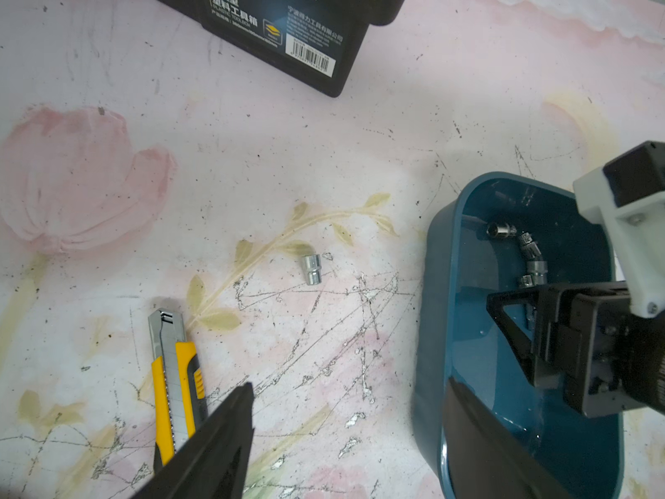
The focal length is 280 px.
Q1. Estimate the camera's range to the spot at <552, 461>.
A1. 246 mm

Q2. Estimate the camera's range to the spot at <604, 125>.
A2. 350 mm

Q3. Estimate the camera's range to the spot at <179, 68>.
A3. 244 mm

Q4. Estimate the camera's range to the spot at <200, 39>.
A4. 251 mm

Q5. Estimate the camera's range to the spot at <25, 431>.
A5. 195 mm

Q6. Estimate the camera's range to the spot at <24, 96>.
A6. 219 mm

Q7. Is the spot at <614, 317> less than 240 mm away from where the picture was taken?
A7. Yes

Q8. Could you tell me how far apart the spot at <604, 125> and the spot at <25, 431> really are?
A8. 641 mm

